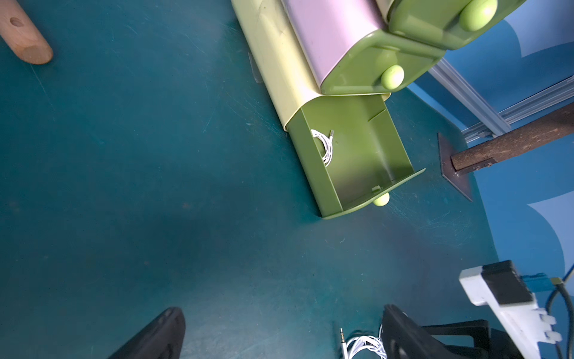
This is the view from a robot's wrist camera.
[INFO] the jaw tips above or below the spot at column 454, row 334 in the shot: Above.
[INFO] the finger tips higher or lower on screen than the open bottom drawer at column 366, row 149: Lower.
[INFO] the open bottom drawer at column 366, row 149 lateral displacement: Right by 5.7in.
